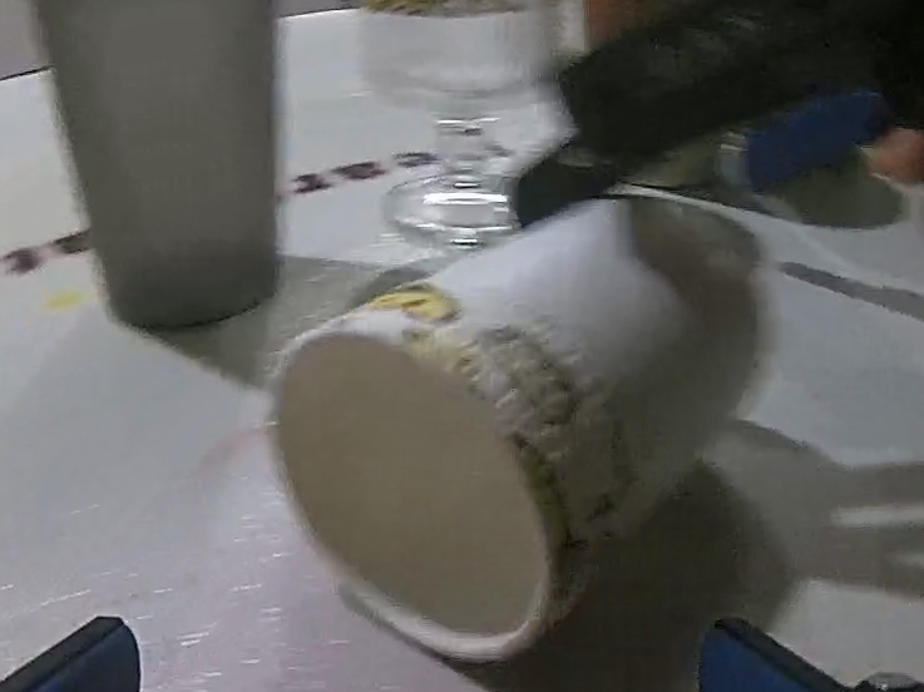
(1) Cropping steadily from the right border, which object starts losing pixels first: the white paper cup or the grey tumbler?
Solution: the white paper cup
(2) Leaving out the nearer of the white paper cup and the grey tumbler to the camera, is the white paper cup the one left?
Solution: no
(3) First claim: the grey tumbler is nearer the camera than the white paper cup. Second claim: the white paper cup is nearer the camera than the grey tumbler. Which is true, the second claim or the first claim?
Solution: the second claim
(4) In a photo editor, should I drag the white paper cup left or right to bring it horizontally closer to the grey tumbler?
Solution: left
